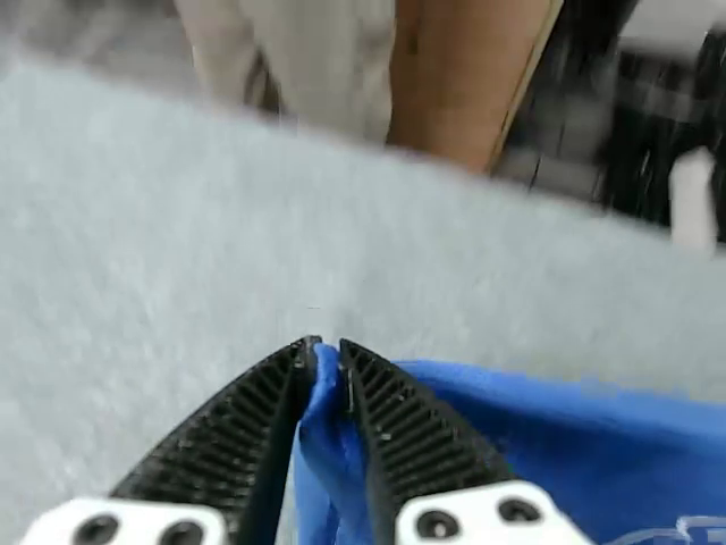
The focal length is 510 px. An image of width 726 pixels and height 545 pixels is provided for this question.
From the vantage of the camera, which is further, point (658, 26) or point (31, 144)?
point (658, 26)

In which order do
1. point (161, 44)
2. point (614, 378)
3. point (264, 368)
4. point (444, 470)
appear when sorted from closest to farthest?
point (444, 470) < point (264, 368) < point (614, 378) < point (161, 44)

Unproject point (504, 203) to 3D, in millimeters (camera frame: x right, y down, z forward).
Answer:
(135, -54, 452)

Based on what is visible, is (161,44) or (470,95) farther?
(161,44)

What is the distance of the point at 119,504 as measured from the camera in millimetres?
74

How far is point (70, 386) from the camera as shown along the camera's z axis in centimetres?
38.0

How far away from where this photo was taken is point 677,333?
39.0 centimetres

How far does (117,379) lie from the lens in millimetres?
382

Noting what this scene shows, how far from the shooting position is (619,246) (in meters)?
0.426

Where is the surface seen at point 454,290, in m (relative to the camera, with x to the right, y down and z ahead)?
(0.084, 0.020, 0.414)

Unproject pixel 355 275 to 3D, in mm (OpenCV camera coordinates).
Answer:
(5, 8, 423)

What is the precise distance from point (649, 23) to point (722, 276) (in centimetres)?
92.6

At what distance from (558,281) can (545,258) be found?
0.022 metres

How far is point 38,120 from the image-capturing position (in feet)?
1.697

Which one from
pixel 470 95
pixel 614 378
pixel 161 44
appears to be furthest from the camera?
pixel 161 44

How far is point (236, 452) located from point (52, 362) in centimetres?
36.4

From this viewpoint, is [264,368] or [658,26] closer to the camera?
[264,368]

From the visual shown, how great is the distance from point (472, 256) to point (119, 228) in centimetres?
30.4

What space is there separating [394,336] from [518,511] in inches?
12.69

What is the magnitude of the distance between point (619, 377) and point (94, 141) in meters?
0.502

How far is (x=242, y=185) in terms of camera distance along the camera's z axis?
0.471 m

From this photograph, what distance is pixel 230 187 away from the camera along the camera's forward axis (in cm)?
47.0

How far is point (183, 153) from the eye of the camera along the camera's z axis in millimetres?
492
